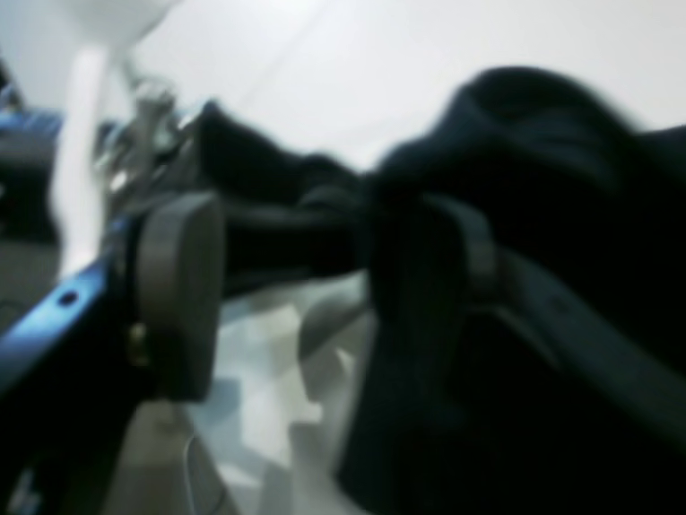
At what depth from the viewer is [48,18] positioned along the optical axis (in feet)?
1.258

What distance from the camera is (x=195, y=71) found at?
293mm

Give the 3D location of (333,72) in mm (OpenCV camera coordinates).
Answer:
(-6, -93, 249)

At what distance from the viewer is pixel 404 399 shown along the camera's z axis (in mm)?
193

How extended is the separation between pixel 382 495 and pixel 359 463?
0.015 m

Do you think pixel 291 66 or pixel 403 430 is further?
pixel 291 66

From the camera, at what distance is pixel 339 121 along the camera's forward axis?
9.48 inches

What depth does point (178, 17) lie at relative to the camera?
1.022 ft

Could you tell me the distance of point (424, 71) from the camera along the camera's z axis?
227 mm

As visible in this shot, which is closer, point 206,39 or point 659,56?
point 659,56

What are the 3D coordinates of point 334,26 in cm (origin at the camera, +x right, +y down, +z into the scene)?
(-0.5, -11.9, 25.5)

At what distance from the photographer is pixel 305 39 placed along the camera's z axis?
0.856 ft

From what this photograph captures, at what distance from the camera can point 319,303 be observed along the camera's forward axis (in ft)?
0.735

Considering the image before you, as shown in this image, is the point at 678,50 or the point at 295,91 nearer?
the point at 678,50

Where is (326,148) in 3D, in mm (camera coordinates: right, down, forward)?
(-8, -53, 240)

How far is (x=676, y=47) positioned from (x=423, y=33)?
0.099 meters

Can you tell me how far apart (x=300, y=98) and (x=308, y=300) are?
10.6 cm

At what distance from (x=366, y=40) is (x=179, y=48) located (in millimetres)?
131

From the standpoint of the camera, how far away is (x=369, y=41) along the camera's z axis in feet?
0.798

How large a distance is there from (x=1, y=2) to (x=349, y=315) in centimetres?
45.7
